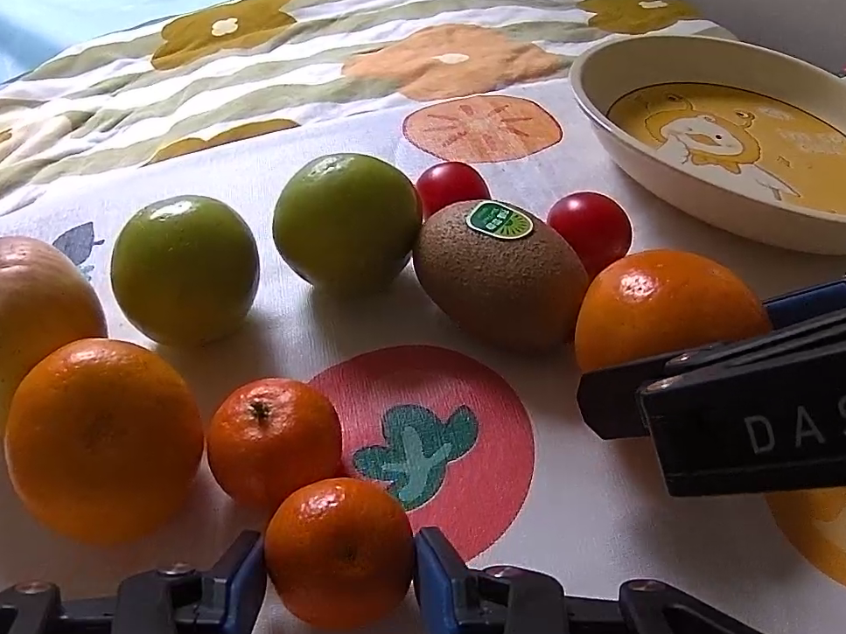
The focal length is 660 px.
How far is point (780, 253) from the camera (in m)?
0.227
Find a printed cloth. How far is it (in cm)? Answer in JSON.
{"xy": [615, 546], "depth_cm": 16.7}
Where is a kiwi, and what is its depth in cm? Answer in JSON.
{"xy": [499, 275], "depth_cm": 19.7}
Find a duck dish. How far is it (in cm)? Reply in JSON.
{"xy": [755, 143], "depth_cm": 27.6}
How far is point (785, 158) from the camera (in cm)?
26.5
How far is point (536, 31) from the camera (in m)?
0.862
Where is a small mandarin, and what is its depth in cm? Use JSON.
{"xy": [339, 552], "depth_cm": 13.8}
